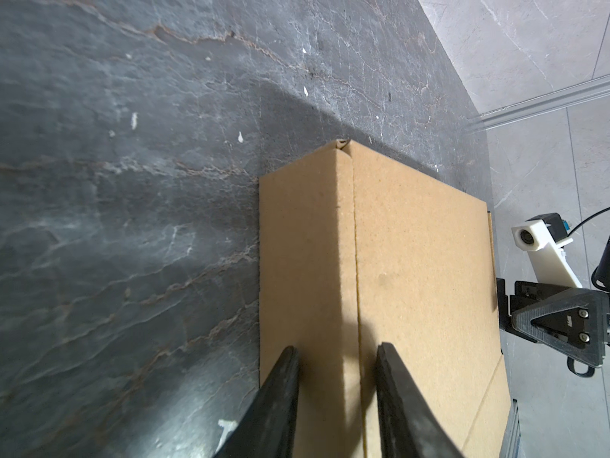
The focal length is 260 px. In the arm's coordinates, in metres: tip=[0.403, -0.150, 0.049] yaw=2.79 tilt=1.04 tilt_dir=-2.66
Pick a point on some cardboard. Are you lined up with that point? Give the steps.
Cardboard: at (407, 258)
Where the gripper would land if lowered straight down: (335, 365)
Gap right in the image ≈ 0.039 m
Gap up in the image ≈ 0.039 m
Image right, in the arm's axes = (cos(yaw), sin(yaw)) = (cos(2.79), sin(2.79)) = (-0.939, 0.344)
Image up, in the arm's axes = (-sin(yaw), cos(yaw)) = (-0.344, -0.939)
Move = gap right · image right + gap up · image up = 0.039 · (-0.939, 0.344) + 0.039 · (-0.344, -0.939) = (-0.050, -0.023) m
New position = tip + move = (0.403, -0.150) + (-0.050, -0.023) = (0.353, -0.173) m
Distance to move = √((-0.050)² + (-0.023)²) = 0.055 m
Lined up (within 0.02 m)? 0.055 ≥ 0.02, so no
